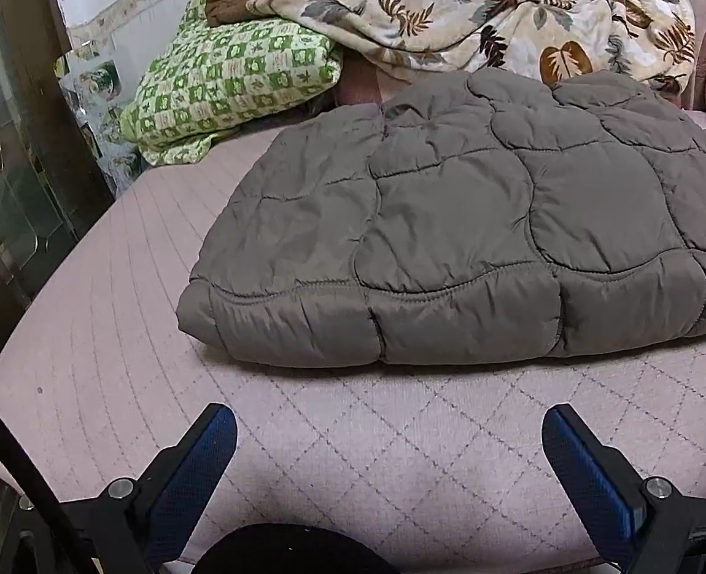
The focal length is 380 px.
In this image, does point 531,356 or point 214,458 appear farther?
point 531,356

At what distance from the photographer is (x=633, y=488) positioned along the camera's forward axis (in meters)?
0.06

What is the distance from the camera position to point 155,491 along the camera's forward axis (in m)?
0.07

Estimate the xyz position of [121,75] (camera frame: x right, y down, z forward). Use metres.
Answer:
(-0.715, -0.632, 0.853)

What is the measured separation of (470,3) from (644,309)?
733 millimetres

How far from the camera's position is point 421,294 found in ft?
0.61

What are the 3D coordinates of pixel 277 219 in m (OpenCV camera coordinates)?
(-0.052, -0.046, 0.254)

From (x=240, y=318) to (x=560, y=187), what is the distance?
201 millimetres

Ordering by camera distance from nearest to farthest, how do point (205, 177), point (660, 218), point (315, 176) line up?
point (660, 218)
point (315, 176)
point (205, 177)

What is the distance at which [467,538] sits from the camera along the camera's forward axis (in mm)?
154

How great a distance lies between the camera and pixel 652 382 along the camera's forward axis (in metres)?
0.18

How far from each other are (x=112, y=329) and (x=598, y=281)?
0.43m

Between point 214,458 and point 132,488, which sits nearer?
point 132,488

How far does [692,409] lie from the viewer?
0.504 ft

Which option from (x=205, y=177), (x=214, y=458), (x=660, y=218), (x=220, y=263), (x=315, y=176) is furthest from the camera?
(x=205, y=177)

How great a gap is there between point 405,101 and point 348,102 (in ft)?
1.46

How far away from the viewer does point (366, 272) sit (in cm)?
19.9

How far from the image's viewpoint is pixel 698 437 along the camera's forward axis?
0.14m

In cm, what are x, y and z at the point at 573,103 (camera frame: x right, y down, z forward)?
(20.4, -17.8, 28.4)

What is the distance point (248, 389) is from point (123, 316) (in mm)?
213

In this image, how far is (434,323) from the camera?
185 mm

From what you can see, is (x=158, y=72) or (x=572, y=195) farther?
(x=158, y=72)

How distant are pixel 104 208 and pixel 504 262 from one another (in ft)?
4.11
